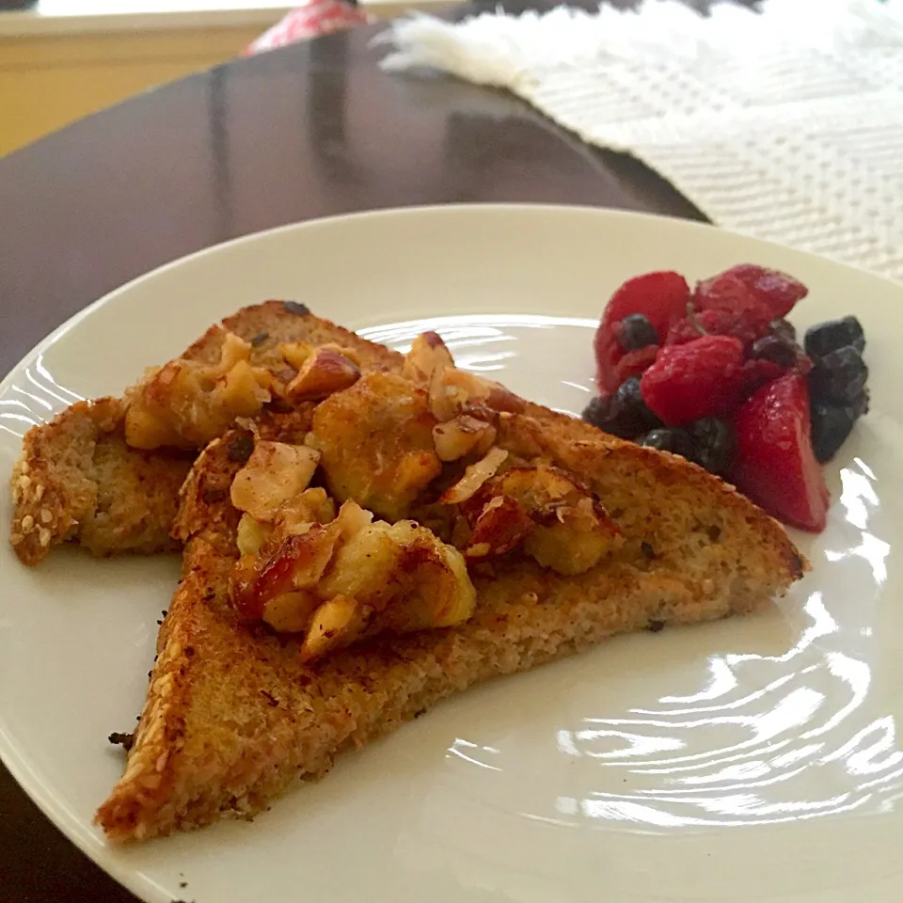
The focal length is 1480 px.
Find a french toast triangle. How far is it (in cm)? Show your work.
Position in the image: (395, 670)
Endpoints: (96, 816), (717, 478)
Apparent size = sqrt((717 - 96)**2 + (816 - 478)**2) = 707 px
Physical size ~ 13.1 cm
Depth = focal length * physical size / apparent size = 1480 * 13.1 / 707 = 27.4 cm
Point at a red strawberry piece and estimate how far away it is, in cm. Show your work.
Position in the image: (781, 454)
Endpoints: (766, 385), (796, 526)
Apparent size = sqrt((796 - 766)**2 + (526 - 385)**2) = 144 px
Physical size ~ 3.0 cm
Depth = focal length * physical size / apparent size = 1480 * 3.0 / 144 = 30.8 cm
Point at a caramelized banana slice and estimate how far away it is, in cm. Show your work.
Position in the image: (354, 582)
Endpoints: (231, 586), (468, 577)
Apparent size = sqrt((468 - 231)**2 + (586 - 577)**2) = 237 px
Physical size ~ 4.1 cm
Depth = focal length * physical size / apparent size = 1480 * 4.1 / 237 = 25.6 cm
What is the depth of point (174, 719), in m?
0.242
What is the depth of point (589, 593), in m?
0.276
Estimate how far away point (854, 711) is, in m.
0.267
